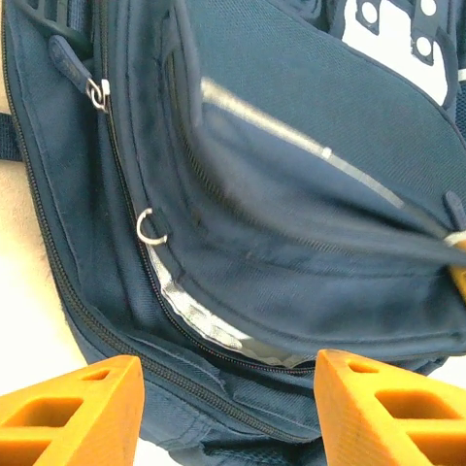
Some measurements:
Q1. Determine which of the bag located at (188, 232) and the black plastic buckle located at (48, 15) is farther from the gripper's fingertips and name it.
A1. the black plastic buckle

Q2. Direction in the image for moving the zipper located at (104, 334) to the bag located at (188, 232)? Answer up or down.
A2. up

Q3. Hey, if I nudge the gripper 1 in forward, are the fingertips going to end up short of the zipper located at (104, 334)? (yes/no)
A3. yes

Q4. Which way, left or right, should the zipper located at (104, 334) be dragged across the image to reach the bag located at (188, 232)?
A4. right

